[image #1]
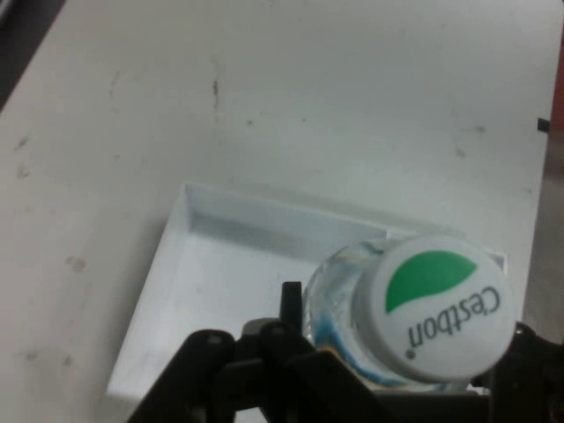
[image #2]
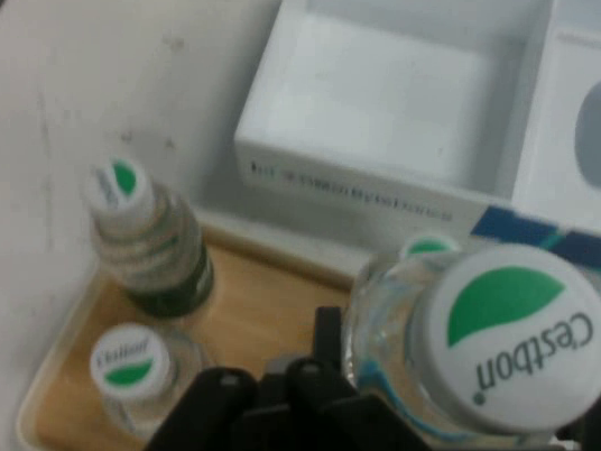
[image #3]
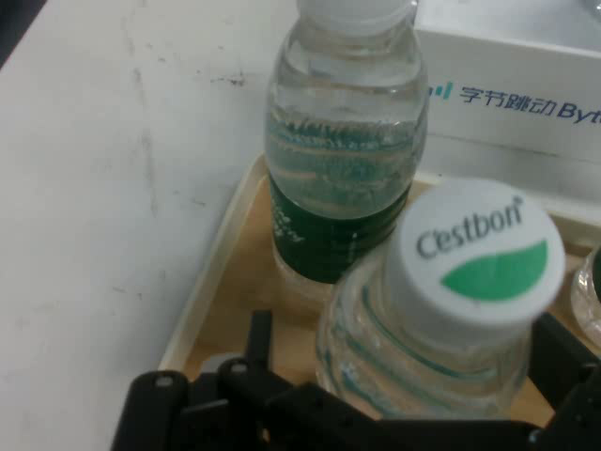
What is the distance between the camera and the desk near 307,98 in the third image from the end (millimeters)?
approx. 613 millimeters
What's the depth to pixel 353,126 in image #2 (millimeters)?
approx. 544 millimeters
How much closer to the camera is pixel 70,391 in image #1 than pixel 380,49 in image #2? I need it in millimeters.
87 millimeters
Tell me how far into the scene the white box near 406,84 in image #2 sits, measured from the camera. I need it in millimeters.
approx. 558 millimeters
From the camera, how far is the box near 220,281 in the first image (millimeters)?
approx. 524 millimeters
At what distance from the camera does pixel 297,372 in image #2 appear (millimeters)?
approx. 136 millimeters
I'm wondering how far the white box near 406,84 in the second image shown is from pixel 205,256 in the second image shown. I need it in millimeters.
approx. 239 millimeters
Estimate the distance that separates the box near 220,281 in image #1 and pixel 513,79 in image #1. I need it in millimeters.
approx. 416 millimeters
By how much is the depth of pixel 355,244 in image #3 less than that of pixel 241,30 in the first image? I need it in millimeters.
409 millimeters
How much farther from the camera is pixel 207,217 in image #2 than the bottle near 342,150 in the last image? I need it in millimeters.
332 millimeters
